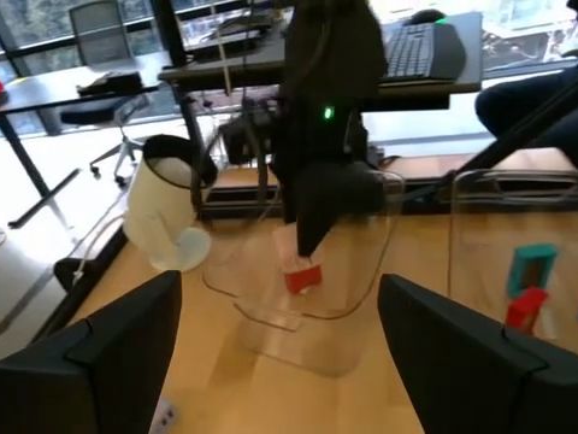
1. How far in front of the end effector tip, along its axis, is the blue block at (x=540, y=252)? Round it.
27 centimeters
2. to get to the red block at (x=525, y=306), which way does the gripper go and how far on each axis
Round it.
right 25 centimeters, down 14 centimeters, forward 21 centimeters
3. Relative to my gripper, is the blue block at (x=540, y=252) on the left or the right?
right
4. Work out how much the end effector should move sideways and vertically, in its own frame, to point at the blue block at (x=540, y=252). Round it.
right 30 centimeters, down 11 centimeters
